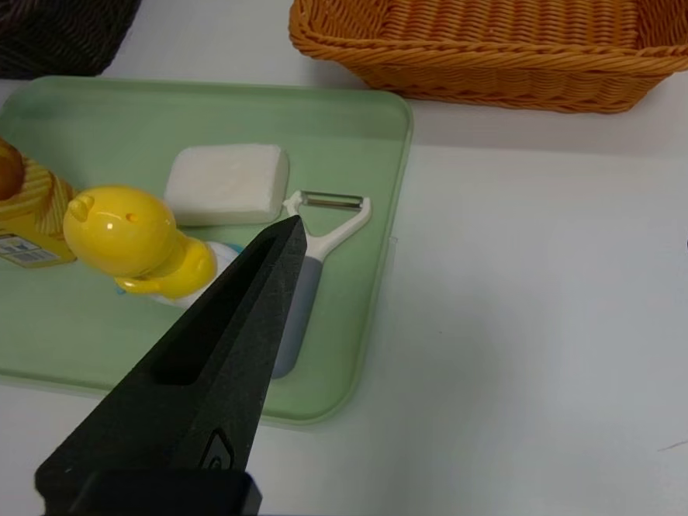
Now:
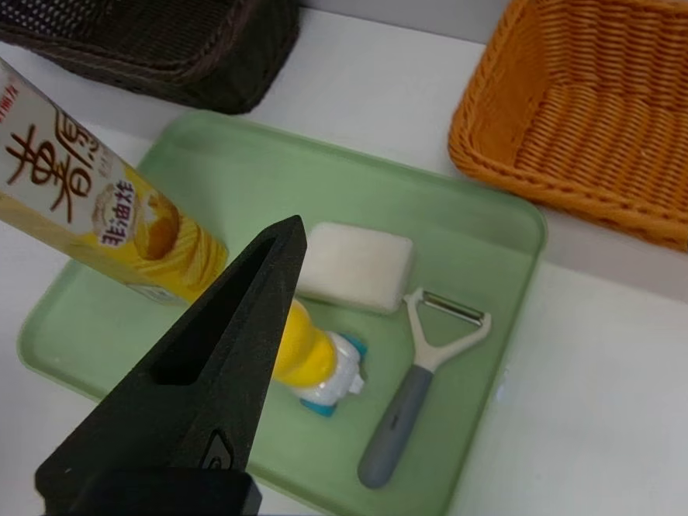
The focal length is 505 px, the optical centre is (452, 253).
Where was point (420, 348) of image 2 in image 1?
[304, 241]
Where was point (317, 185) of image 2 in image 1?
[181, 124]
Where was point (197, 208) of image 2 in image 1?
[56, 170]
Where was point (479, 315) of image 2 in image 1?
[359, 201]
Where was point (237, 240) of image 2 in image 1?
[103, 192]
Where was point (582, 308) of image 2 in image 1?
[457, 175]
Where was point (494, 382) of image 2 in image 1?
[383, 258]
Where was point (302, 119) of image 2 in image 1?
[157, 69]
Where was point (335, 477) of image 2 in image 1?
hidden
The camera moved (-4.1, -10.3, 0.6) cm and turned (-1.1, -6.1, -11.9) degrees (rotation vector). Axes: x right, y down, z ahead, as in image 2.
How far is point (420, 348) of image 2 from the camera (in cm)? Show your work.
In image 1: (304, 241)
Lens distortion: small
Without the rotation = (304, 241) rotated by (1.1, 6.1, 11.9) degrees = (367, 208)
Shift in y = 208 - 348 = -140 px
Pixels from centre = 208 - 253 = -45 px
Depth = (focal length * move down - pixels from centre * move ahead) / shift = (505 * (-10.3) - (-45) * 0.6) / (-140) = (-5201.5 - (-27)) / (-140) = -5174.5 / (-140) = 37.0 cm
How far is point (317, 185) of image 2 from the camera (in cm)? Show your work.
In image 1: (181, 124)
Lens distortion: small
Without the rotation = (181, 124) rotated by (1.1, 6.1, 11.9) degrees = (276, 74)
Shift in y = 74 - 185 = -111 px
Pixels from centre = 74 - 253 = -179 px
Depth = (focal length * move down - pixels from centre * move ahead) / shift = (505 * (-10.3) - (-179) * 0.6) / (-111) = (-5201.5 - (-107.4)) / (-111) = -5094.1 / (-111) = 45.9 cm
